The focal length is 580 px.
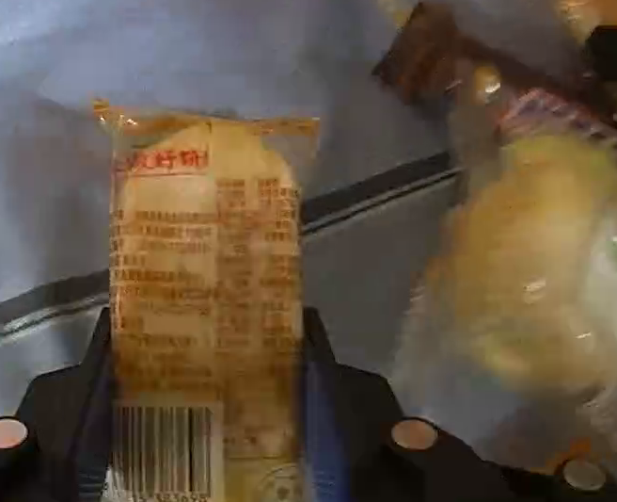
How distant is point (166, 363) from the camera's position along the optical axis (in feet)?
0.355

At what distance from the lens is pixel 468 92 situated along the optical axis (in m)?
0.167

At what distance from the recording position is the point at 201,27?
0.160m

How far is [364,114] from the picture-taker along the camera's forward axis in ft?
0.545

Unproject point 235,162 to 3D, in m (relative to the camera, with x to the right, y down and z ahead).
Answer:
(-0.015, -0.018, 0.119)

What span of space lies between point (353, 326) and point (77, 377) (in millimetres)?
76

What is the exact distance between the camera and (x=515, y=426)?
0.153 metres

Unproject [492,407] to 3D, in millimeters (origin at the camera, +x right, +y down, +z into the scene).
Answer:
(52, 44, 153)

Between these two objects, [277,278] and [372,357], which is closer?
[277,278]

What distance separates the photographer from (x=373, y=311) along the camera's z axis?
0.151 metres

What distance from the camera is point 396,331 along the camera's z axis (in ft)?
0.496

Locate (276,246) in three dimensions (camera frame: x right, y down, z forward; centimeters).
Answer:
(-0.7, -0.1, 11.7)

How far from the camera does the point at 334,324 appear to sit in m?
0.147

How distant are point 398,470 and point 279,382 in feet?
0.123

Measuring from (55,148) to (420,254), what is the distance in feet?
0.336

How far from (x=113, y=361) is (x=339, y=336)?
0.200 feet

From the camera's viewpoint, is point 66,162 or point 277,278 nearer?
point 277,278

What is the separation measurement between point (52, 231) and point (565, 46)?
0.628 ft

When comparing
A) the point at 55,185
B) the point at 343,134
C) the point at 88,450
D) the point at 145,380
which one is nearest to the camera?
the point at 88,450

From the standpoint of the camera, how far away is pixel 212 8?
0.162 meters

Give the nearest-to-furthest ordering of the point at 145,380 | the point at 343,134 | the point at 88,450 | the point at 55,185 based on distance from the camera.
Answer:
1. the point at 88,450
2. the point at 145,380
3. the point at 55,185
4. the point at 343,134

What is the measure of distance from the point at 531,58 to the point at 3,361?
19.4 centimetres
